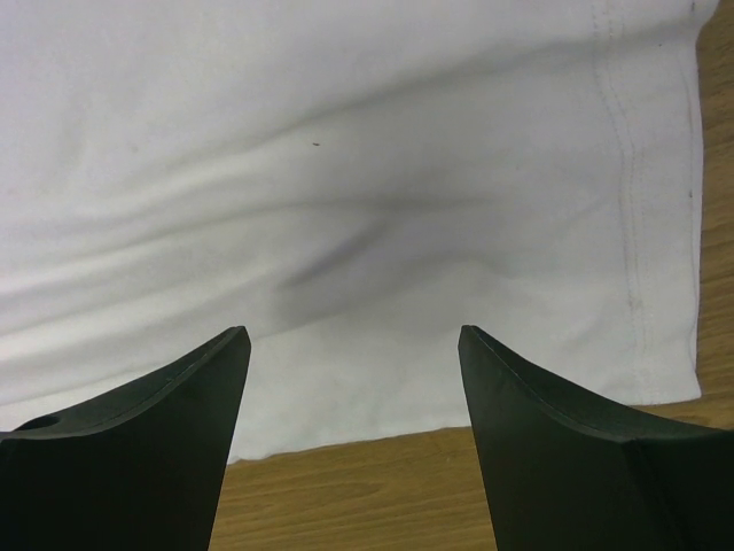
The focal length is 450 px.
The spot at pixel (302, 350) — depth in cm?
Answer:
19 cm.
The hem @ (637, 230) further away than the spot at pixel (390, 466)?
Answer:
No.
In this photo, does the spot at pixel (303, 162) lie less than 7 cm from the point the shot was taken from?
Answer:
No.
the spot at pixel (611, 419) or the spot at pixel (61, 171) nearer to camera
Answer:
The spot at pixel (611, 419).
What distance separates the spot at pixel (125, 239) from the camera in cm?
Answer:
17 cm.
